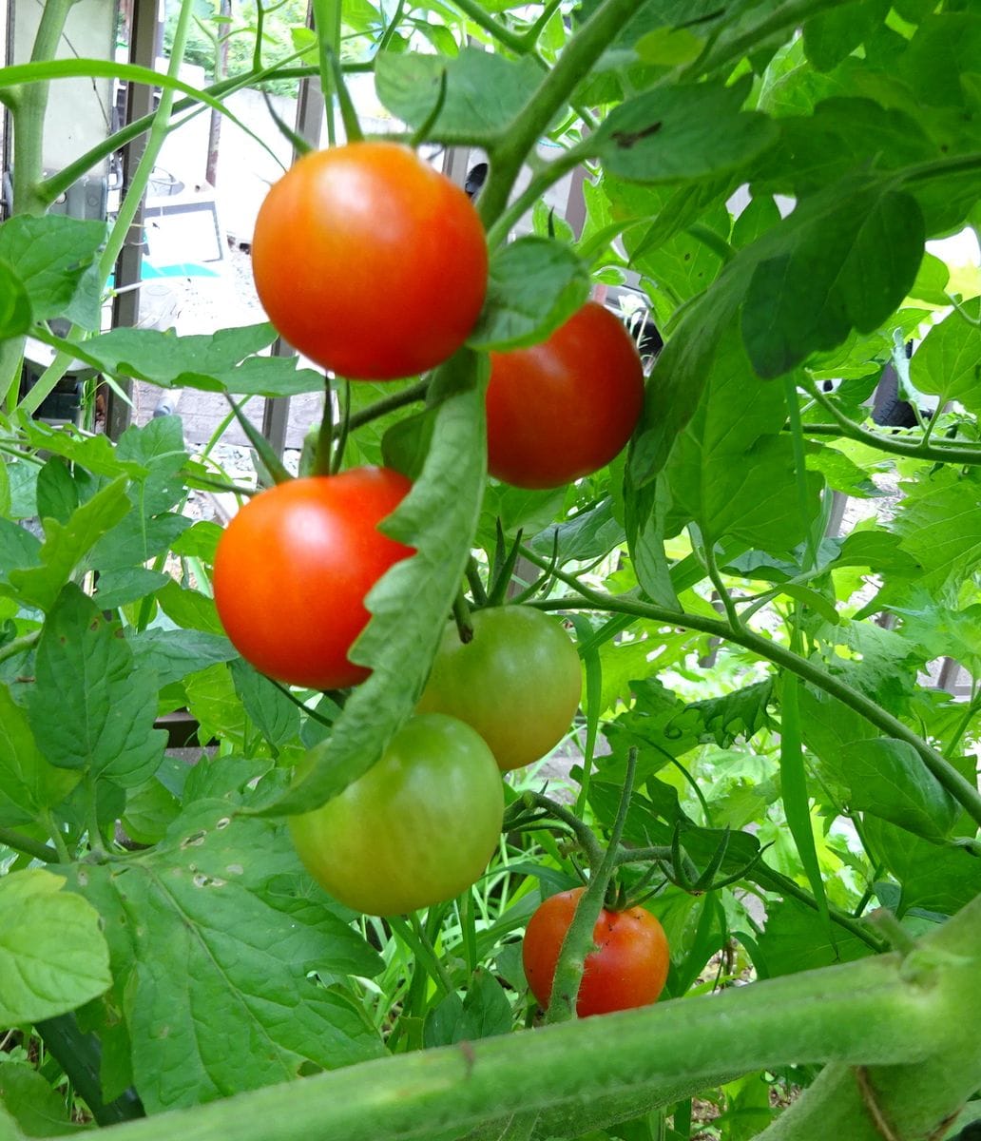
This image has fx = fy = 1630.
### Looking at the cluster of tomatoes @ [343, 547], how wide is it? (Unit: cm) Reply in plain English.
It's about 5.8cm across.

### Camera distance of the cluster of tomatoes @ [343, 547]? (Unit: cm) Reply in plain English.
Estimated at 22.6cm.

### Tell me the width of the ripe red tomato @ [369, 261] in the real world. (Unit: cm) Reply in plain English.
The ripe red tomato @ [369, 261]: about 3.3cm.

